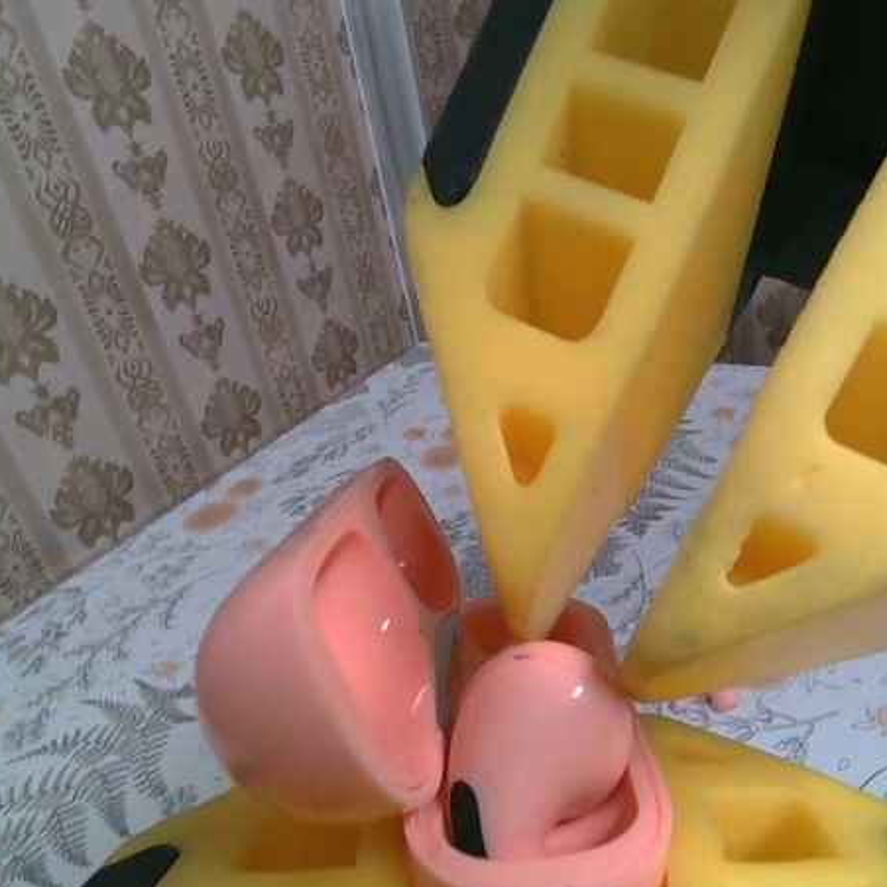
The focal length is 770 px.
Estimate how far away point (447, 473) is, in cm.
58.4
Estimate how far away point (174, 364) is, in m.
0.623
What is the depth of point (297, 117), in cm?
69.8
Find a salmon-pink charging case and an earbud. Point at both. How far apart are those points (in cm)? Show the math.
Salmon-pink charging case: pixel (313, 673), depth ~ 5.0 cm
Earbud: pixel (545, 726), depth ~ 5.9 cm
Gap across the image ~ 1.7 cm
Depth gap = 5.9 - 5.0 = 0.9 cm
Distance = sqrt(gap across the image**2 + depth gap**2) = sqrt(1.7**2 + 0.9**2) = 1.9 cm
